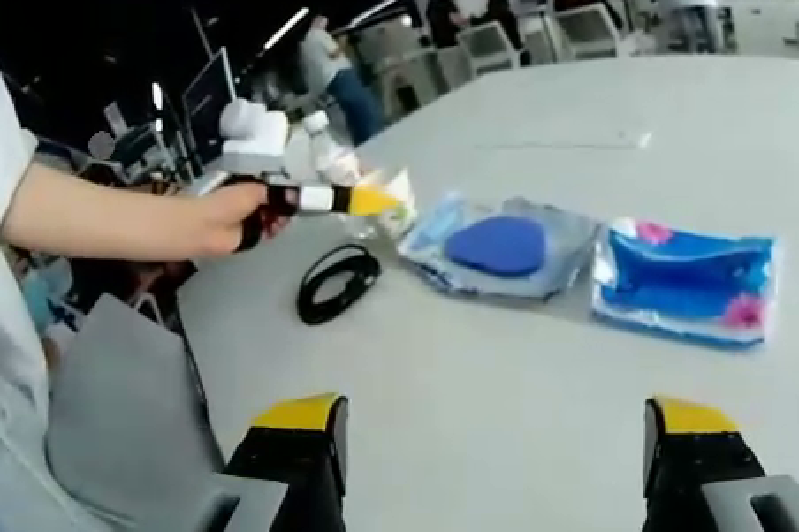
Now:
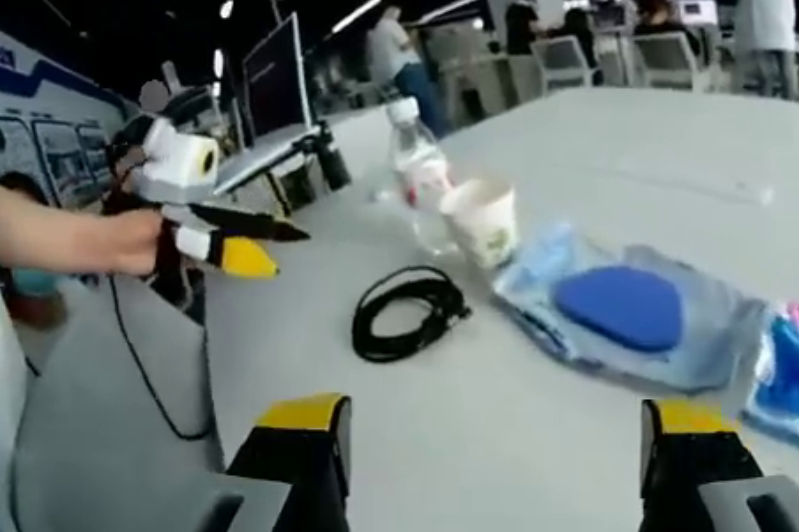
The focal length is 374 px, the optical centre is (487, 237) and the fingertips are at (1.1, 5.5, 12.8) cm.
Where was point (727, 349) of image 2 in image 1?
[573, 262]
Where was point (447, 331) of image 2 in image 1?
[366, 289]
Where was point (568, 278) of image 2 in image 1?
[456, 233]
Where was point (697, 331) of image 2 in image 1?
[557, 255]
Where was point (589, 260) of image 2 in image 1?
[473, 217]
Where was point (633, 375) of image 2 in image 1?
[504, 295]
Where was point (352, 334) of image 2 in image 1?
[297, 306]
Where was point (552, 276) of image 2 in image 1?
[444, 234]
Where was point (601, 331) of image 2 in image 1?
[479, 267]
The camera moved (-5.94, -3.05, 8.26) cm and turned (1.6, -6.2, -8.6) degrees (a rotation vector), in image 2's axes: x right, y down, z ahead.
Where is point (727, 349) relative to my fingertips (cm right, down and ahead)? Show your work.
Same point in image 1: (573, 262)
Lens distortion: too large to triangulate
Depth by eye ≈ 19.7 cm
Right of the camera ≈ 15.4 cm
Down from the camera ≈ 7.2 cm
From the fingertips = (right, down, depth) - fingertips = (15.4, 7.2, 19.7) - (1.1, 5.5, 12.8) = (14.3, 1.7, 6.9) cm
Is that point where the fingertips would close? no
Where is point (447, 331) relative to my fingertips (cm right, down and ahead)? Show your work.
Same point in image 1: (366, 289)
Lens distortion: small
With the camera's turn undone = (366, 289) rotated by (-1.6, 6.2, 8.6) degrees = (402, 283)
Disparity in y = 283 - 331 = -48 px
Pixels from centre = 283 - 237 = 46 px
Depth = (focal length × move down - pixels from centre × move ahead) / disparity = (374 × (-3.05) - 46 × 8.26) / (-48) = (-1140.7 - 379.96) / (-48) = -1520.66 / (-48) = 31.7 cm
Right of the camera ≈ -3.5 cm
Down from the camera ≈ 8.2 cm
From the fingertips = (right, down, depth) - fingertips = (-3.5, 8.2, 31.7) - (1.1, 5.5, 12.8) = (-4.6, 2.7, 18.9) cm
Is that point where the fingertips would close? no
